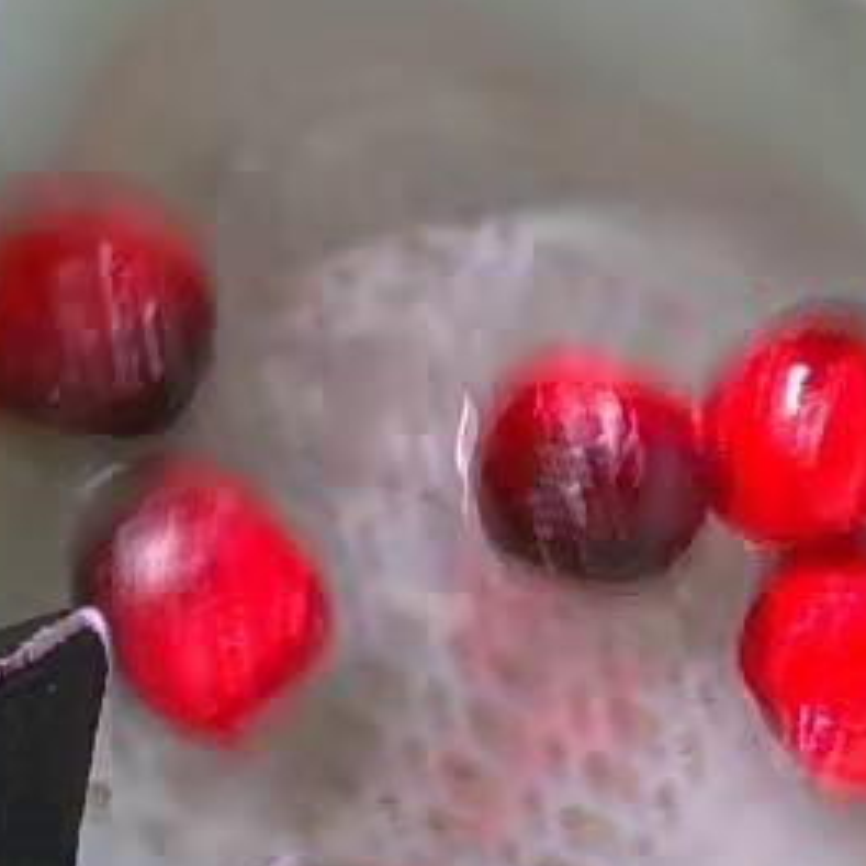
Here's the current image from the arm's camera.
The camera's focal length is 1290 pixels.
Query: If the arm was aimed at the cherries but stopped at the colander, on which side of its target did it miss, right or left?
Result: Right
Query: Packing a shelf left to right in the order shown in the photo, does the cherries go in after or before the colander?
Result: Before
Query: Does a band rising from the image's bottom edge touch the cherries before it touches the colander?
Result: No
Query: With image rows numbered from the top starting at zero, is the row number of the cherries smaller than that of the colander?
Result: Yes
